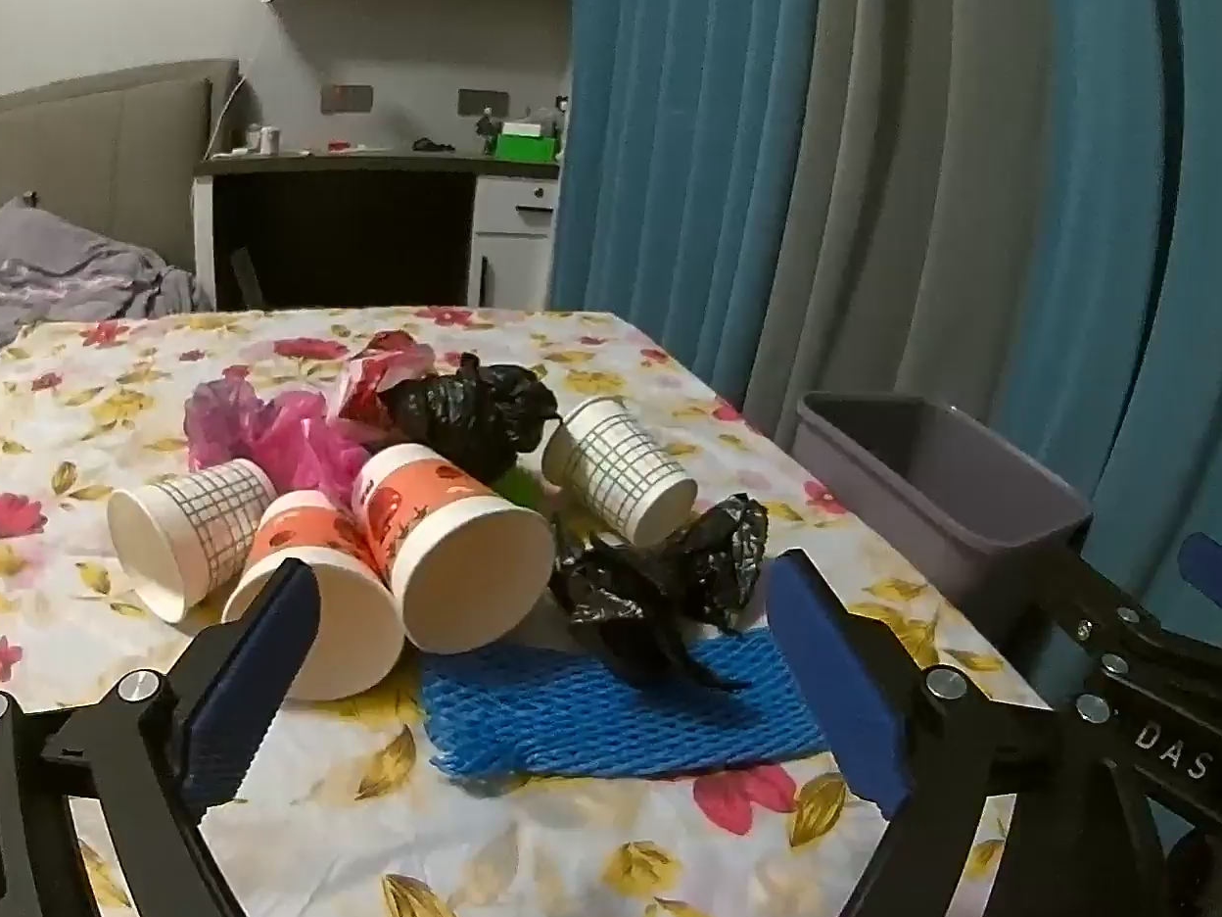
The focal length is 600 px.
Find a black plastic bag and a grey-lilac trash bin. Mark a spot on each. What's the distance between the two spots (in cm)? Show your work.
Black plastic bag: pixel (477, 413), depth ~ 29.9 cm
Grey-lilac trash bin: pixel (944, 489), depth ~ 51.1 cm
Gap in the image plane ~ 45.5 cm
Depth gap = 51.1 - 29.9 = 21.2 cm
Distance = sqrt(gap in the image plane**2 + depth gap**2) = sqrt(45.5**2 + 21.2**2) = 50.2 cm
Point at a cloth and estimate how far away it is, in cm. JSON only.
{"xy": [85, 418], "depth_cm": 39.0}
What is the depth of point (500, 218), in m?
1.46
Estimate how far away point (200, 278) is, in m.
1.31
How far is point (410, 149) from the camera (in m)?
1.84
